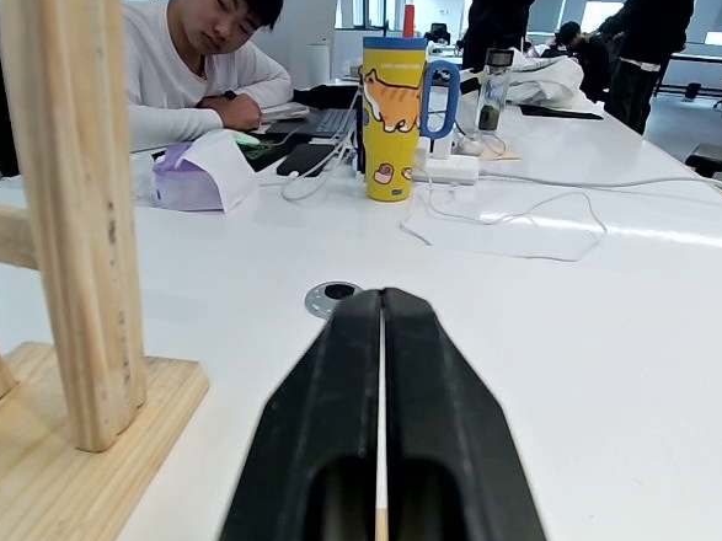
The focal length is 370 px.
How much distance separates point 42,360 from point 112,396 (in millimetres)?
107

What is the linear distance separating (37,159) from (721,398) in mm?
404

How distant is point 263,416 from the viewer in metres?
0.062

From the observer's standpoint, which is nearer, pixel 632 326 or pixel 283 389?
pixel 283 389

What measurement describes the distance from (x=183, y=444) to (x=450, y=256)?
32.0 centimetres

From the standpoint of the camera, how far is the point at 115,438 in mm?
197

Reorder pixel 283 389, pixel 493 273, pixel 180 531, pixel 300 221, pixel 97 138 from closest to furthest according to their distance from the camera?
pixel 283 389
pixel 97 138
pixel 180 531
pixel 493 273
pixel 300 221

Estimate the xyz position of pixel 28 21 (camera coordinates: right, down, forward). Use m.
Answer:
(-0.101, -0.076, 0.117)

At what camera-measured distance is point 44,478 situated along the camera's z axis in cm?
18.0

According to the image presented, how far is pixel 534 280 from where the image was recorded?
0.387 metres

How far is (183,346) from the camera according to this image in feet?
0.974

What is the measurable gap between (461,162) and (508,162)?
17.8cm

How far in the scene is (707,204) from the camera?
0.579 m

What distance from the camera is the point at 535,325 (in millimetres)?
323

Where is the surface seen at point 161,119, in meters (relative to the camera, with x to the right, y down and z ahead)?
(-0.415, -0.313, 0.807)

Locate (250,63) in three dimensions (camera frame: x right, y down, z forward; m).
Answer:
(-0.335, -0.628, 1.178)

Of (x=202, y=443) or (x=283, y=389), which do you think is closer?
(x=283, y=389)

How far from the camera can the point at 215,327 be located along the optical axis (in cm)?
31.7

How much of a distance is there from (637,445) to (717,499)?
44mm

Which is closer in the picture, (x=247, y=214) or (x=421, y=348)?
(x=421, y=348)

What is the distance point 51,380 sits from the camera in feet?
0.770

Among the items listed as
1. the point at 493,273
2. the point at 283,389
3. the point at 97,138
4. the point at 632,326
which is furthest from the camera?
the point at 493,273

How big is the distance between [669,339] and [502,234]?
0.220 meters
